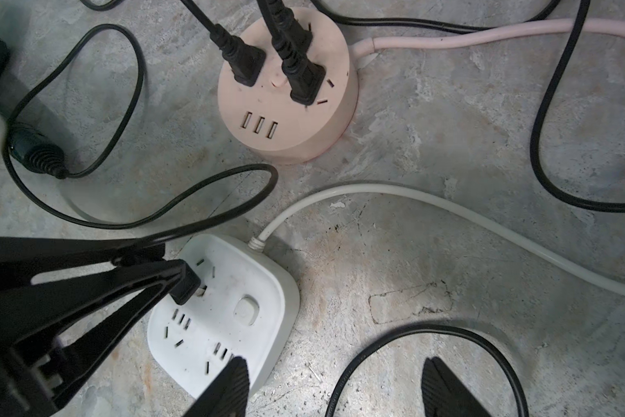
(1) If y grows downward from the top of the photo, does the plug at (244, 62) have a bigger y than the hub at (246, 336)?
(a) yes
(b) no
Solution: (b) no
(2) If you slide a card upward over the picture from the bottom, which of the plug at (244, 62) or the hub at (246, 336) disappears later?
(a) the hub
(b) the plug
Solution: (b) the plug
